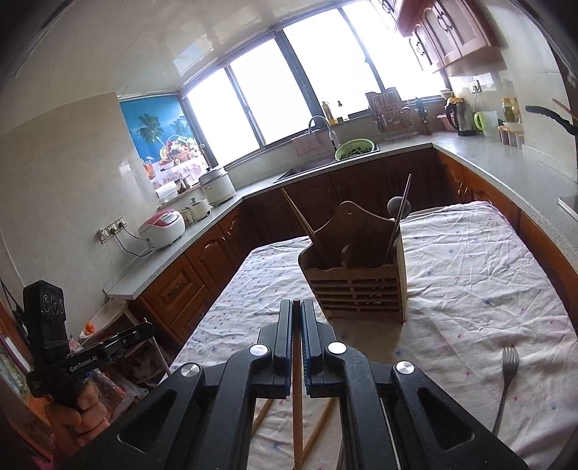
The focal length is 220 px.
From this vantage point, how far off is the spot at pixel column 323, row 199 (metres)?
It's about 1.495 metres away.
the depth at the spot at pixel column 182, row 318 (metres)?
Close to 1.064 metres.
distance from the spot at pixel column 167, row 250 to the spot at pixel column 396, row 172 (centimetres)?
About 149.6 centimetres.
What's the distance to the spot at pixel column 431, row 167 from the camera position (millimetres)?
Approximately 1104 millimetres.
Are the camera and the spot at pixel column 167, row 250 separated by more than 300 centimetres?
nope
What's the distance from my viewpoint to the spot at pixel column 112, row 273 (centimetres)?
Maybe 114.4 centimetres.
